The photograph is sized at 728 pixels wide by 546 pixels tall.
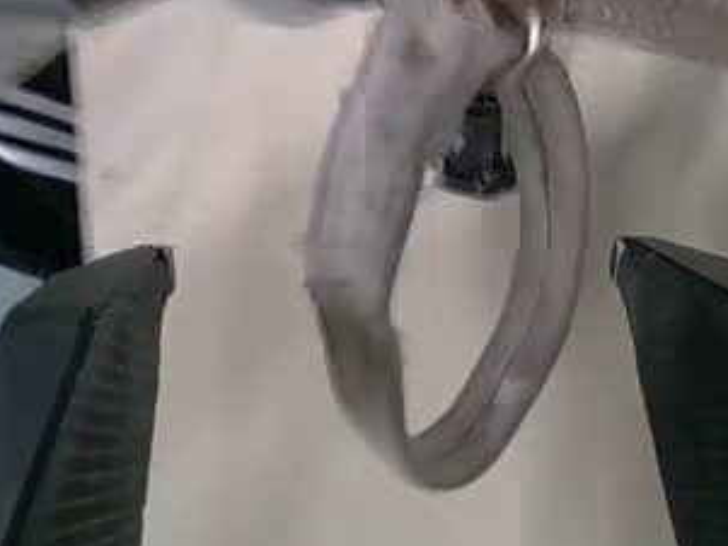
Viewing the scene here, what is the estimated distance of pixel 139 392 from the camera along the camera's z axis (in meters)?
0.084

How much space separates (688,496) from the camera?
0.086m

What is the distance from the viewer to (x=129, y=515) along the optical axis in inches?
3.18

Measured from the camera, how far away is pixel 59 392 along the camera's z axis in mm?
67
